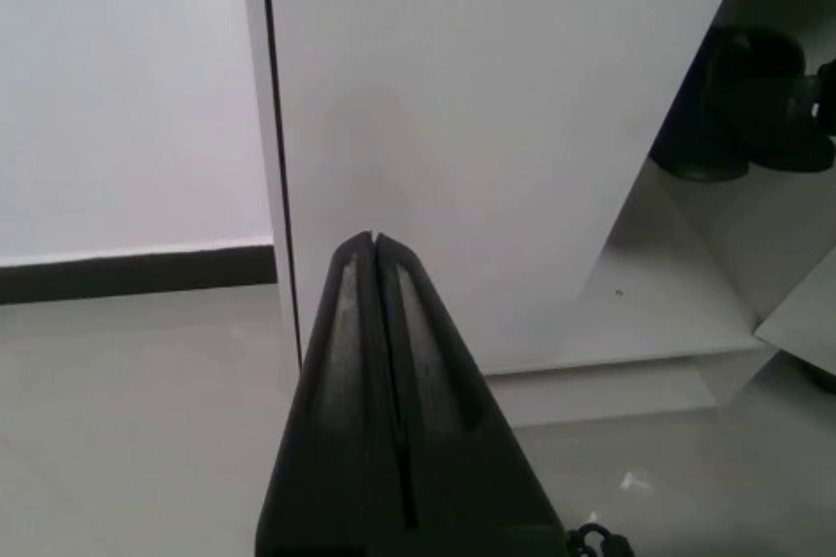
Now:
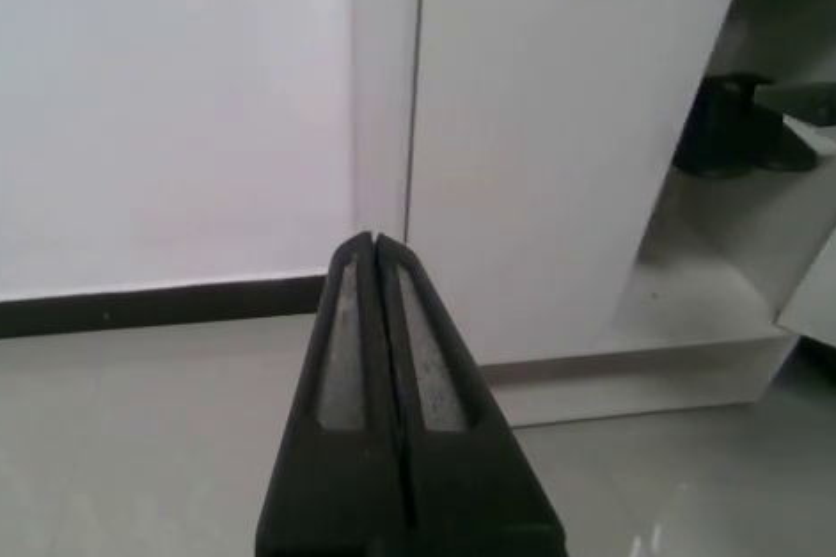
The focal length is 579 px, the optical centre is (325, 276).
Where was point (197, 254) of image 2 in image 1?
[85, 225]
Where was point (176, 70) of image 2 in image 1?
[15, 2]
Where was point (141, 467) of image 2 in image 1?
[17, 475]
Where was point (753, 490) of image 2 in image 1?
[706, 515]
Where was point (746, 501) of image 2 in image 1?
[696, 528]
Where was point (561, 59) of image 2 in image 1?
[475, 23]
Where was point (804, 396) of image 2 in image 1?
[781, 400]
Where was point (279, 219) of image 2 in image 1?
[177, 185]
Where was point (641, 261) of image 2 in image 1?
[609, 245]
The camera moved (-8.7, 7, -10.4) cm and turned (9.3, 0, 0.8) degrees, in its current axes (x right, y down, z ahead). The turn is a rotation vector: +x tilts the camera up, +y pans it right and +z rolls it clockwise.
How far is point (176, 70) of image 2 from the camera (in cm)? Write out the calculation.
In image 1: (15, 2)
Lens distortion: small
Without the rotation = (15, 2) rotated by (-9.3, 0, -0.8) degrees = (30, 114)
Disparity in x = 30 - 176 = -146 px
Pixels from centre = 30 - 325 = -295 px
Depth = (focal length · move right - pixels from centre · move ahead) / disparity = (579 · (-8.7) - (-295) · (-10.4)) / (-146) = (-5037.3 - 3068) / (-146) = -8105.3 / (-146) = 55.5 cm
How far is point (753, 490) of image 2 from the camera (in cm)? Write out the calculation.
In image 1: (706, 515)
Lens distortion: too large to triangulate
Estimated depth ≈ 55.4 cm
